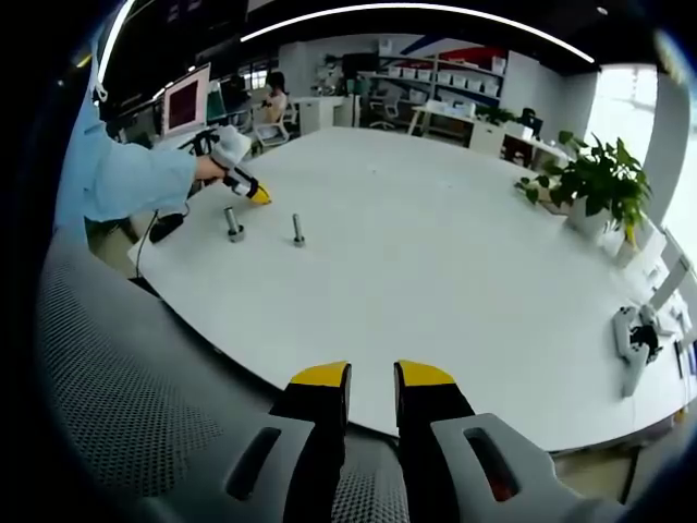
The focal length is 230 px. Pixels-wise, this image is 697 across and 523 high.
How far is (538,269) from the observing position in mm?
372

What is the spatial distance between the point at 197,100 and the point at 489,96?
5.117 m

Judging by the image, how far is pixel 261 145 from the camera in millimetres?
1917

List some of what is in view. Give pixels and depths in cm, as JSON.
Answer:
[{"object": "thick stud", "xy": [232, 223], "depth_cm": 37.6}]

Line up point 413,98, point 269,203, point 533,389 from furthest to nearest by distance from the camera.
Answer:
point 413,98 > point 269,203 > point 533,389

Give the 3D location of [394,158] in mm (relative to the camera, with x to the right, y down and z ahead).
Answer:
(104, -355, 749)

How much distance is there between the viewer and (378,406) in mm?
210

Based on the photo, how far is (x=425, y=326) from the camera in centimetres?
28.7

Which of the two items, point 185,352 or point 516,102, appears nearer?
point 185,352

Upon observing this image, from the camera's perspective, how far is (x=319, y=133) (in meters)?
1.029

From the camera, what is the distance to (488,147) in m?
2.279

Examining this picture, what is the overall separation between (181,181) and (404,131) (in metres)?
4.748

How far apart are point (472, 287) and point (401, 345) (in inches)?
6.17

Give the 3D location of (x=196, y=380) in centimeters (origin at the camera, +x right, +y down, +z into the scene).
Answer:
(-21.4, 15.4, 20.3)

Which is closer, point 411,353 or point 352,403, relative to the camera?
point 352,403

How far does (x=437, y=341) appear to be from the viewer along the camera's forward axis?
27.0cm

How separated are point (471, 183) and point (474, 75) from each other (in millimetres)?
4867

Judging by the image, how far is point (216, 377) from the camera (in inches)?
8.40
